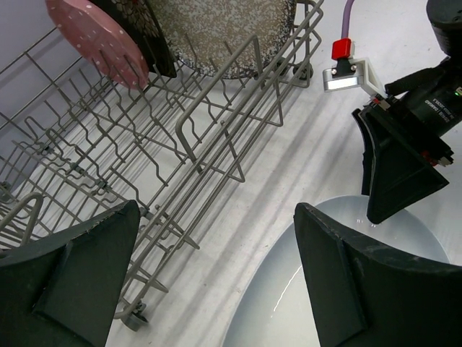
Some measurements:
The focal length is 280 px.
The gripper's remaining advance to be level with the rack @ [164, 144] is 26 centimetres.
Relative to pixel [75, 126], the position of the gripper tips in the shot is lower.
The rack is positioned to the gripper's left.
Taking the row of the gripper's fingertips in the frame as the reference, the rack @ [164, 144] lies above it.
